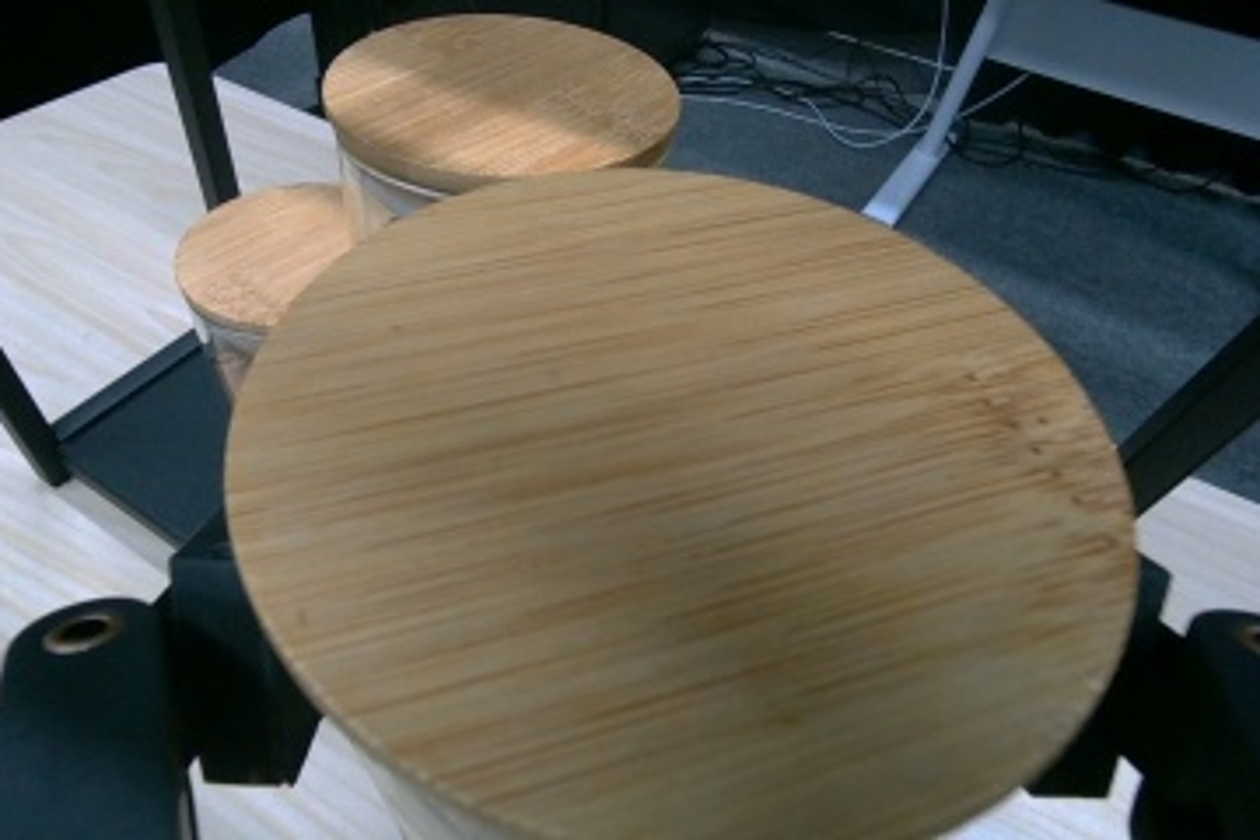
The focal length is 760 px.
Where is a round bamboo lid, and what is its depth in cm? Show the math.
Position in the image: (687, 488)
Edges: (229, 504), (1132, 504)
Size in the image = 1132 - 229 = 903 px
Real size ≈ 7.9 cm
Depth = focal length × real size / size in the image = 760 × 7.9 / 903 = 6.6 cm
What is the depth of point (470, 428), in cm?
6.9
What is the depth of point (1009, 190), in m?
1.691
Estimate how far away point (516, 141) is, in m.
0.130
